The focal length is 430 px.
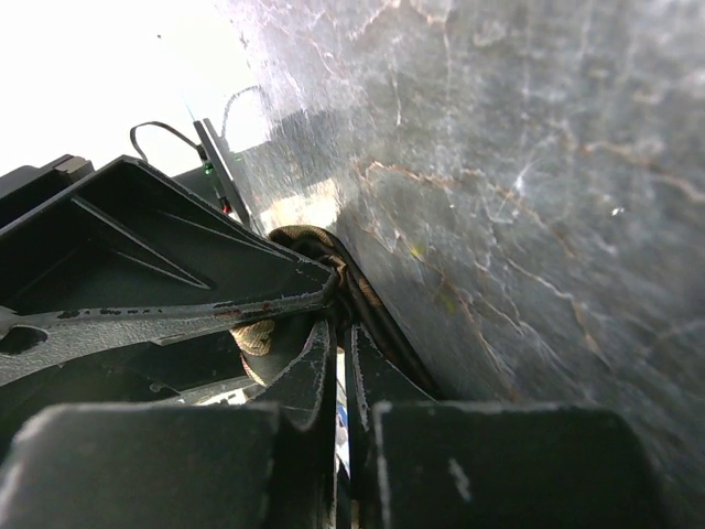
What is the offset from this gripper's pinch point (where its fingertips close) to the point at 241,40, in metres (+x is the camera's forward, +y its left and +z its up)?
(0.001, 0.036, 0.100)

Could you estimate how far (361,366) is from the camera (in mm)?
98

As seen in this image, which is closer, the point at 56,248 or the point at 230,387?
the point at 56,248

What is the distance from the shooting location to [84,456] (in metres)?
0.032

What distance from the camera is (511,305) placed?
64 millimetres

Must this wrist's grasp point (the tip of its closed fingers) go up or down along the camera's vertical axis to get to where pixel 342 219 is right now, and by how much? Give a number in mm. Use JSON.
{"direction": "up", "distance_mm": 34}

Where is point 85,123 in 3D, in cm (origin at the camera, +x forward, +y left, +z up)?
(65.7, 40.9, 21.8)

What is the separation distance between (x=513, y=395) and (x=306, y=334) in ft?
0.247

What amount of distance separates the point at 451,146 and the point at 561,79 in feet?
0.072

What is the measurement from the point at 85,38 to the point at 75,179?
1.981 ft

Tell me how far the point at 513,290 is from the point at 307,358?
57 millimetres

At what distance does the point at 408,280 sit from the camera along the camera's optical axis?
9.9cm

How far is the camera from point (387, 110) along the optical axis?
7.4 cm

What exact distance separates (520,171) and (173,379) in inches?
5.06

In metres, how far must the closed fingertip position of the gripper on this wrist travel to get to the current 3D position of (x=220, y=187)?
0.388

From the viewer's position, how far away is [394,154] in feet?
0.257

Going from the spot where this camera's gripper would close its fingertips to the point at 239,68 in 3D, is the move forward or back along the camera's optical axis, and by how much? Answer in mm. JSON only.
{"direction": "forward", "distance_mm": 27}

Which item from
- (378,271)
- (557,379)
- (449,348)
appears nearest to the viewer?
(557,379)

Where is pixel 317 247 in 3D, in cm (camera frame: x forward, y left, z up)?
(14.8, 1.1, 0.6)

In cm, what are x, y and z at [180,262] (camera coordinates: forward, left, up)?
(13.0, 5.1, 0.1)

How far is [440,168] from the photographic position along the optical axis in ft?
0.216

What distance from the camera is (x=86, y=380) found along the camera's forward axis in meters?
0.139

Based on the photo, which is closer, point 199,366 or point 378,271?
point 378,271

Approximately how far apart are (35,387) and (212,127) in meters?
0.322

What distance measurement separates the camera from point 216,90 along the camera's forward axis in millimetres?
268

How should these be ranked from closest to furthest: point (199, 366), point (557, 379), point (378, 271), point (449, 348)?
1. point (557, 379)
2. point (449, 348)
3. point (378, 271)
4. point (199, 366)

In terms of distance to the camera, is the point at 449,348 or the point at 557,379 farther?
the point at 449,348
